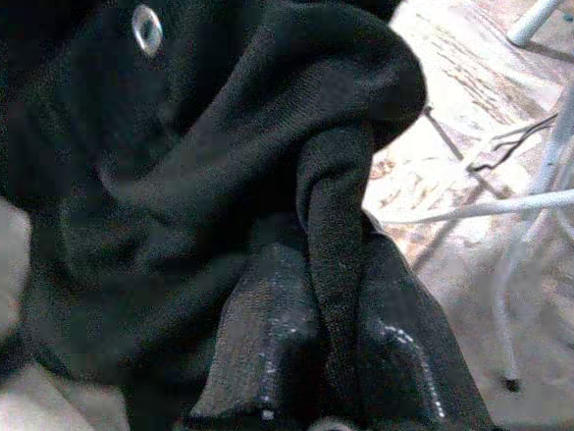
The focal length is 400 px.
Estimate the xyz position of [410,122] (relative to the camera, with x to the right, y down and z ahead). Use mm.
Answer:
(25, -19, 79)

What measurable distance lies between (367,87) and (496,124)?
133.7 cm

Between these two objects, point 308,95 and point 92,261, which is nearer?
point 308,95

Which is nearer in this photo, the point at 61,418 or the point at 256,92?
the point at 256,92

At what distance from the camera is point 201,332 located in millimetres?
100

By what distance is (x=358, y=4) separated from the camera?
7.6cm

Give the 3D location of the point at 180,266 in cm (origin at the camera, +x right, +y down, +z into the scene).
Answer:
(-2.7, 1.3, 9.9)

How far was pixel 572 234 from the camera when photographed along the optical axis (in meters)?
1.013

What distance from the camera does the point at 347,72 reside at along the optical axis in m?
0.071

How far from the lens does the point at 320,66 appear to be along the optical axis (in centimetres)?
7.2

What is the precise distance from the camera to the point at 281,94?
75 mm

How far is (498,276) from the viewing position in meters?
0.768

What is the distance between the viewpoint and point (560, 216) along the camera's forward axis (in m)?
1.031

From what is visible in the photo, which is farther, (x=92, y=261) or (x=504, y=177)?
(x=504, y=177)

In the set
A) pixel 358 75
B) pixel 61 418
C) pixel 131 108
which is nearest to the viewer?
pixel 358 75

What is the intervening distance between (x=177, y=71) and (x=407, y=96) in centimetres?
5.3

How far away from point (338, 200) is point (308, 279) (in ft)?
0.046

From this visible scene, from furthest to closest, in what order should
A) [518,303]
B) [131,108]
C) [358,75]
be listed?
[518,303]
[131,108]
[358,75]

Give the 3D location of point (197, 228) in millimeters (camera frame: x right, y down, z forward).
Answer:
(-20, 3, 90)

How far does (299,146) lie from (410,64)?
0.025 m

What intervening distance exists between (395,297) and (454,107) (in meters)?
1.293

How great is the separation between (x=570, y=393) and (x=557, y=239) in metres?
0.375

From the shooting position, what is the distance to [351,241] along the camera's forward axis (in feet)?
0.217
